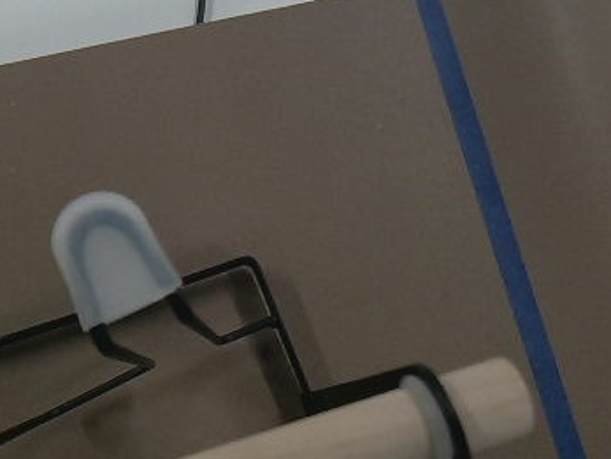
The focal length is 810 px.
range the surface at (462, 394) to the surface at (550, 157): 23 cm.
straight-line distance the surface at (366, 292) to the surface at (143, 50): 14 cm.
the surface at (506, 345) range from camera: 33 cm.
